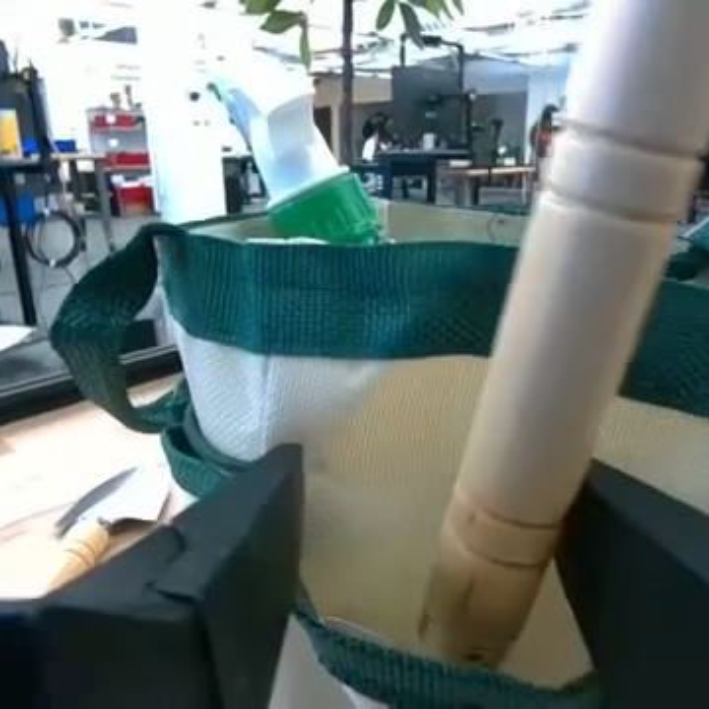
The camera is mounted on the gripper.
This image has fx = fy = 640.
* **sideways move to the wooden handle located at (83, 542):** left: 15 centimeters
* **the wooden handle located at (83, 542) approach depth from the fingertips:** 16 centimeters
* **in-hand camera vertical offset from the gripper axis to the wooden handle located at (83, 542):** down: 13 centimeters
